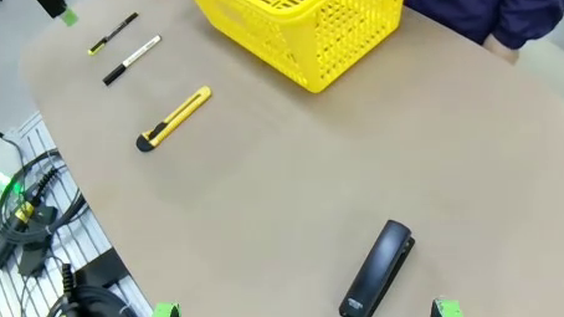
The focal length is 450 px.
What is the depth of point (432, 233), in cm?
51.4
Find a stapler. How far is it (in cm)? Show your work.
Position in the image: (377, 272)
Edges: (362, 265), (392, 282)
Span in pixels = sqrt((392 - 362)^2 + (282 - 265)^2) = 34 px
Actual span: about 3.7 cm
Distance = focal length * actual span / span in pixels = 450 * 3.7 / 34 = 49.0 cm
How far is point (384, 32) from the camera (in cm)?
65.7
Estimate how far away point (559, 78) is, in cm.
166.3
